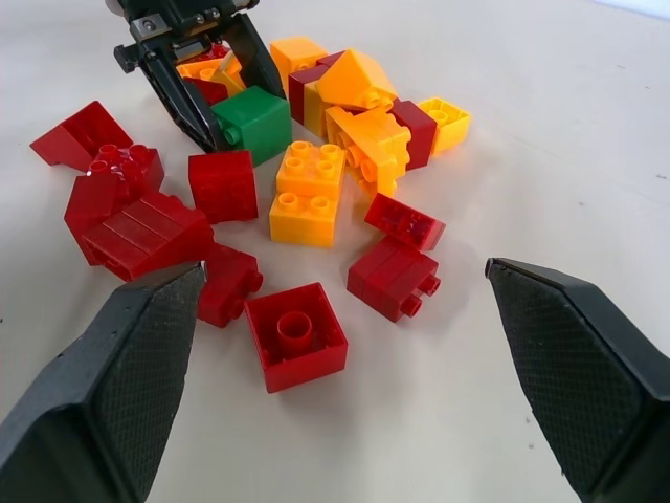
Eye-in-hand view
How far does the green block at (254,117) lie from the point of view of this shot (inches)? Approx. 9.0 inches.
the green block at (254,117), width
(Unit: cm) Approx. 4.2 centimeters.
